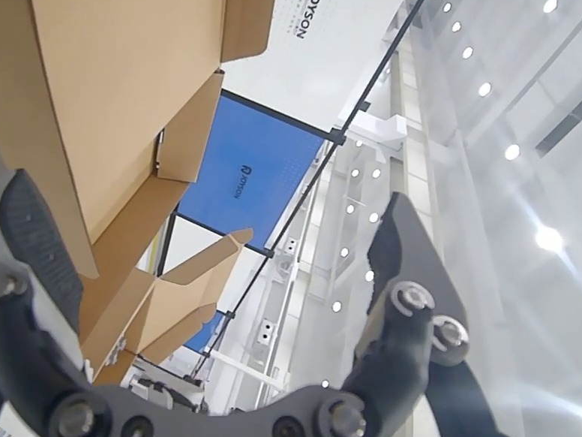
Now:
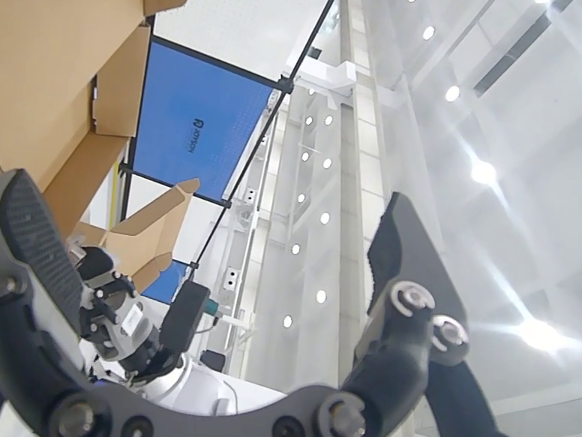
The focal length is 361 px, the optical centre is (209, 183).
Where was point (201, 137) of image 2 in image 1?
[247, 184]
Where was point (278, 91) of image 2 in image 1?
[330, 143]
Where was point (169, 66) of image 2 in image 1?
[226, 114]
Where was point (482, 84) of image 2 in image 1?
[545, 144]
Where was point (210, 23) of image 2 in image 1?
[265, 75]
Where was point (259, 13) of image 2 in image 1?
[313, 66]
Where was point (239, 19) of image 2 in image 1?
[292, 70]
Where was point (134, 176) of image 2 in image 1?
[179, 218]
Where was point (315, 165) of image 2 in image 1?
[360, 219]
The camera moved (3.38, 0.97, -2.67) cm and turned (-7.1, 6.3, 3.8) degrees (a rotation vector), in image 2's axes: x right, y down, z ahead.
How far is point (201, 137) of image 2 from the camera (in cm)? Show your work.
Match in image 1: (247, 184)
Lens distortion: small
Without the rotation = (247, 184) rotated by (7.1, -6.3, -3.8) degrees = (206, 138)
Disparity in x = 206 - 201 = 5 px, too small to triangulate
Depth ~ 289.5 cm
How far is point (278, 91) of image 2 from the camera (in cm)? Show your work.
Match in image 1: (330, 143)
Lens distortion: small
Without the rotation = (330, 143) rotated by (7.1, -6.3, -3.8) degrees = (285, 92)
Disparity in x = 285 - 278 = 7 px, too small to triangulate
Depth ~ 256.5 cm
